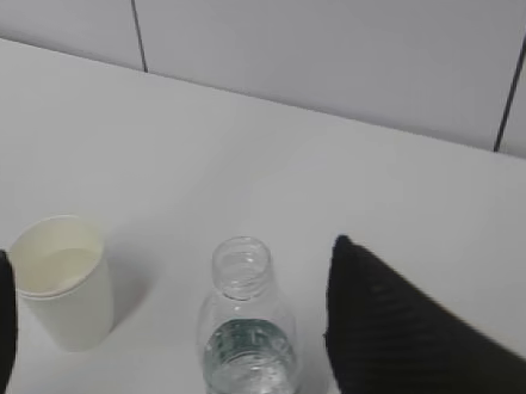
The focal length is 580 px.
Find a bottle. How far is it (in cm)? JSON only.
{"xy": [248, 368], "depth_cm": 31.9}
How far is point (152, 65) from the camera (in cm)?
76.4
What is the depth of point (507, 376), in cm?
7.3
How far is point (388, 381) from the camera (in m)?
0.09
